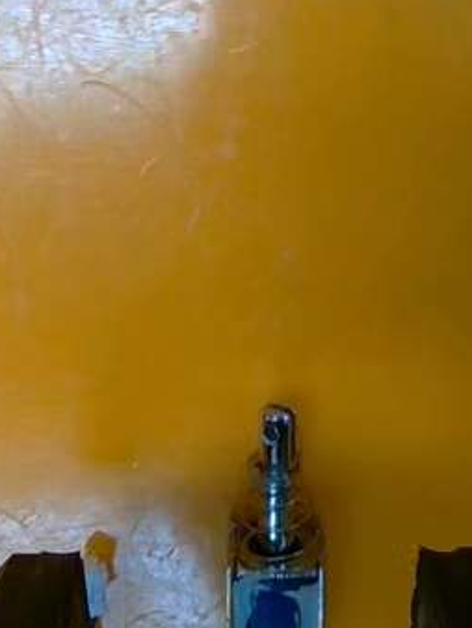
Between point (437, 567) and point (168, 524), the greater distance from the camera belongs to point (168, 524).
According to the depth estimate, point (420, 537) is 12.6 cm from the camera.
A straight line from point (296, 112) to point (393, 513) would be 6.8 cm long.
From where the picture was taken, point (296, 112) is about 10.4 cm away.
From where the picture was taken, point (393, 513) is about 12.4 cm away.
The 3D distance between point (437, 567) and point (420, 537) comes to 2.7 cm.
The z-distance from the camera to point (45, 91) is 10.5 cm.
